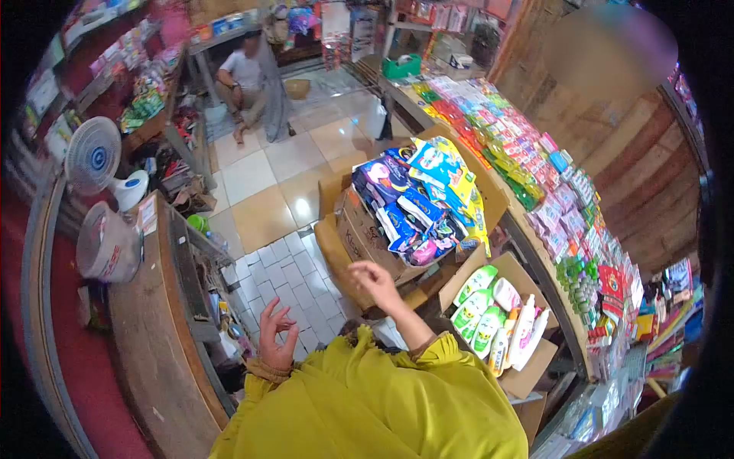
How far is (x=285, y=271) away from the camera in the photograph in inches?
53.91

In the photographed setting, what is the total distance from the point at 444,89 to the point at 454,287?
867mm

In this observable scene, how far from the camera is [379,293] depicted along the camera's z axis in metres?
0.440

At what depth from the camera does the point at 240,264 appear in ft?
4.446

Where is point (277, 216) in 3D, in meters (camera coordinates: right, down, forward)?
(-0.527, -0.081, 1.481)

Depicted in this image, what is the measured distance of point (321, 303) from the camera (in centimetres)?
131.2

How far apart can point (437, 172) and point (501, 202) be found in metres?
0.271

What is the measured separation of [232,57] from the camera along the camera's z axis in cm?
140.1

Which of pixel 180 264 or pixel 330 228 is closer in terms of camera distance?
pixel 180 264

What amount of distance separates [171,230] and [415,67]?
4.127 ft

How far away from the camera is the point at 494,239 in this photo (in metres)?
1.347

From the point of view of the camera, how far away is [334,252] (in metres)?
0.988

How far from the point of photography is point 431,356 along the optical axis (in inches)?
14.57

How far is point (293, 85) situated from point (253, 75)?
0.387 meters

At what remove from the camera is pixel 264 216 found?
4.888 feet

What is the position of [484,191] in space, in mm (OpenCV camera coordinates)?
(463, -136, 754)

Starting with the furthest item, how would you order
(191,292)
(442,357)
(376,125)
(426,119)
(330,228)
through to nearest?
(376,125)
(330,228)
(426,119)
(191,292)
(442,357)

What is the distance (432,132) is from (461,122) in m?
0.155

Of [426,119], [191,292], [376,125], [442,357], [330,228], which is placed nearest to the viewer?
[442,357]

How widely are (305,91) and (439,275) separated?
6.267 ft

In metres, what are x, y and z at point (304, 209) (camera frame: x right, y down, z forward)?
(-0.592, -0.221, 2.569)

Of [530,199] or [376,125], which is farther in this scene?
[376,125]

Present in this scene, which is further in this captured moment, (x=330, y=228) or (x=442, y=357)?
(x=330, y=228)
